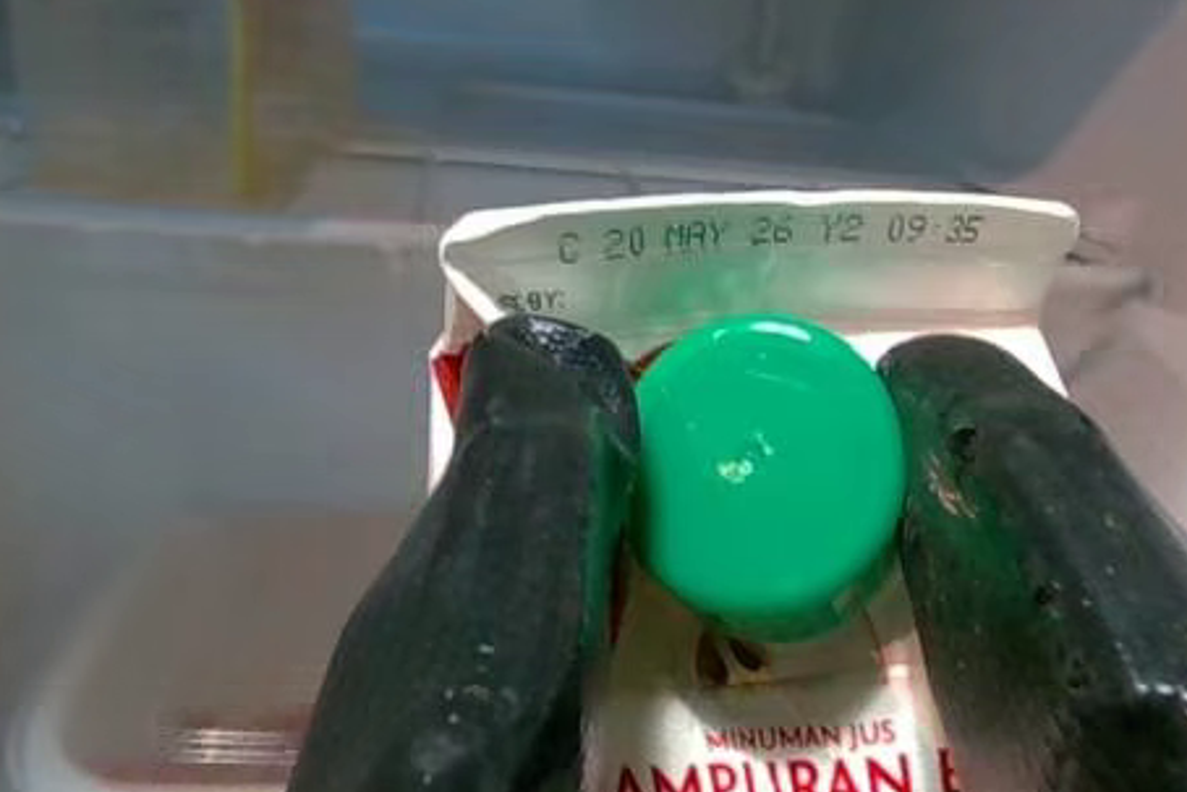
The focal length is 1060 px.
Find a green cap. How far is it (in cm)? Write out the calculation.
Position in the image: (769, 427)
Edge pixels: (767, 639), (773, 317)
Size in the image = sqrt((773 - 767)^2 + (639 - 317)^2) = 322 px
Physical size ≈ 2.8 cm
Distance from the camera = focal length * physical size / size in the image = 1060 * 2.8 / 322 = 9.2 cm
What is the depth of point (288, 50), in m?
0.243
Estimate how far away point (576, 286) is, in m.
0.107
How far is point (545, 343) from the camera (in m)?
0.092
